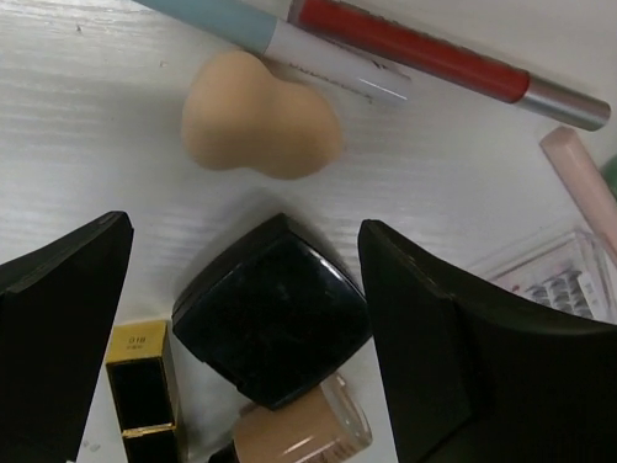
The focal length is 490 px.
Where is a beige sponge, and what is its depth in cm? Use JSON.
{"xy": [259, 116], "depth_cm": 14.8}
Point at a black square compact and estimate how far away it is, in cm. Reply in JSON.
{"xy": [274, 309], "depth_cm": 18.6}
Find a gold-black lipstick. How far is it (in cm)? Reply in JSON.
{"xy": [143, 389], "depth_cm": 19.0}
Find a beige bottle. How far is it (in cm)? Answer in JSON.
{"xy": [304, 432], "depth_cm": 19.6}
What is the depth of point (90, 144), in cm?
17.8
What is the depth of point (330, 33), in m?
0.168
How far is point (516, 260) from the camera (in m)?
0.217
